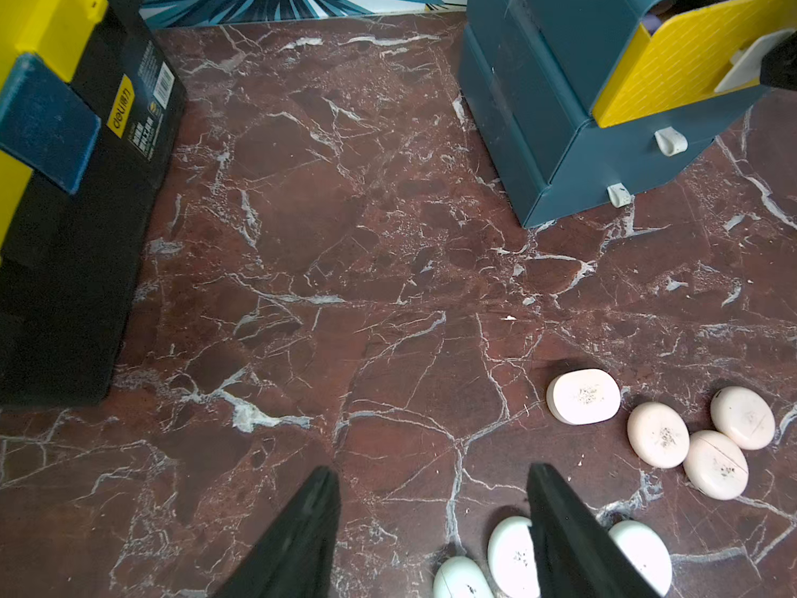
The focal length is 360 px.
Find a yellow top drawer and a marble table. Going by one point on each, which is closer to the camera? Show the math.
Yellow top drawer: pixel (657, 73), depth ≈ 21.2 cm
Marble table: pixel (365, 233), depth ≈ 37.3 cm
Depths: 21.2 < 37.3
Answer: yellow top drawer
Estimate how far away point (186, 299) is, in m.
0.34
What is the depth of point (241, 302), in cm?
34.2
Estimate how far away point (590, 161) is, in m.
0.29
